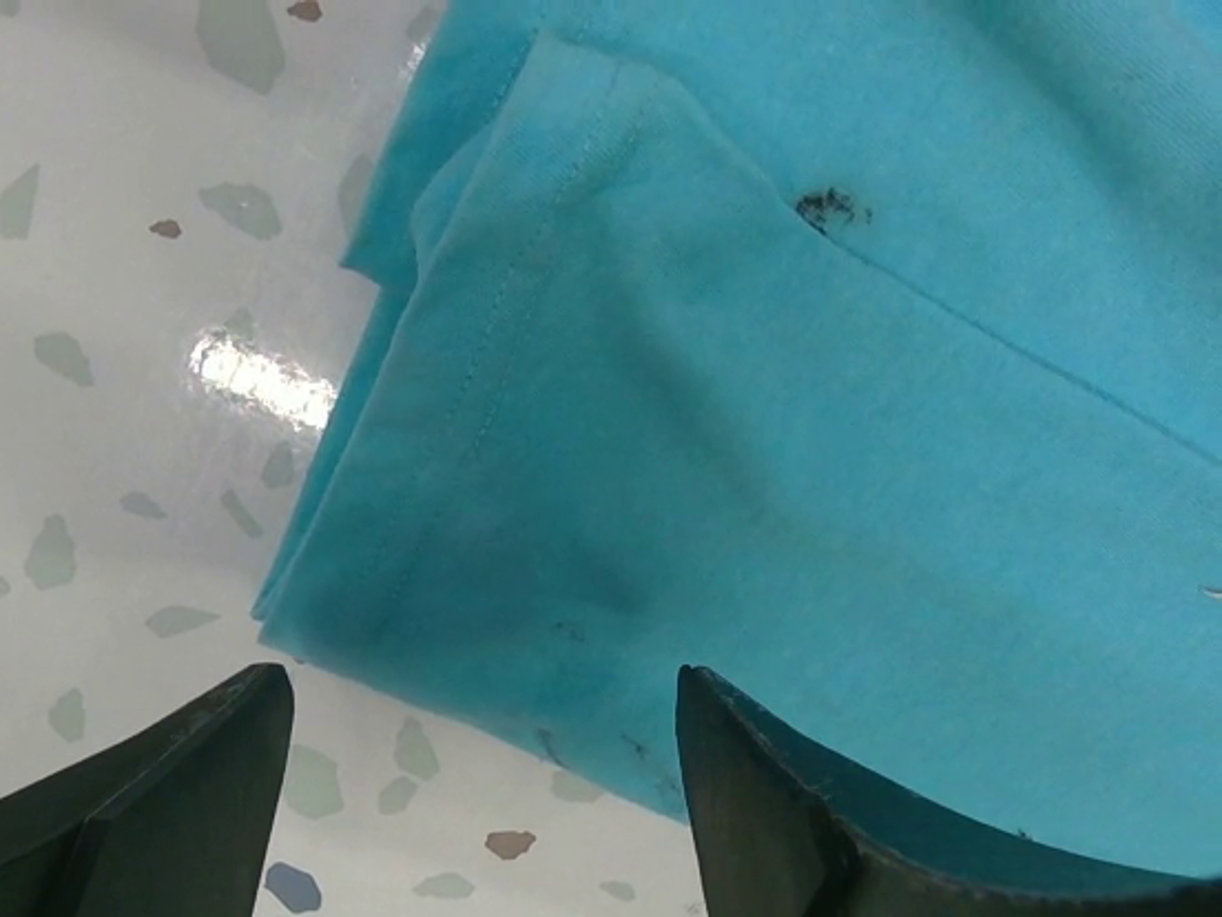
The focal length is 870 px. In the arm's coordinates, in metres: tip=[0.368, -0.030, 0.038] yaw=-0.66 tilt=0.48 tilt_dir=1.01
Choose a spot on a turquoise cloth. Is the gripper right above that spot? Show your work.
Turquoise cloth: pixel (791, 353)
Spot straight below the gripper: (488, 635)
Error right in the picture ≈ 0.051 m
Error up in the picture ≈ 0.055 m
Picture right, in the arm's axes = (cos(yaw), sin(yaw)) = (cos(-0.66), sin(-0.66)) = (0.790, -0.613)
Picture up, in the arm's axes = (-sin(yaw), cos(yaw)) = (0.613, 0.790)
Move = error right × picture right + error up × picture up = 0.051 × (0.790, -0.613) + 0.055 × (0.613, 0.790) = (0.074, 0.012) m
New position = tip + move = (0.368, -0.030) + (0.074, 0.012) = (0.442, -0.018) m
Distance to move = √(0.074² + 0.012²) = 0.075 m
Lined up (within 0.02 m)? 0.075 ≥ 0.02, so no
